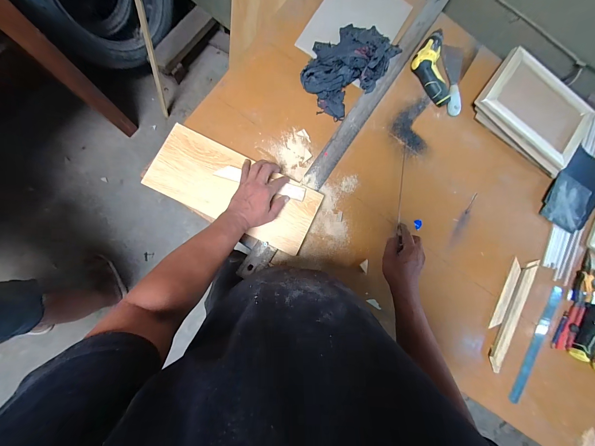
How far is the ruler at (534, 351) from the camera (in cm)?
66.8
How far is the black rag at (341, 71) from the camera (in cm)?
62.3
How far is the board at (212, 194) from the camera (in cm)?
56.4
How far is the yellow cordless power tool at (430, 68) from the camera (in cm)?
66.1
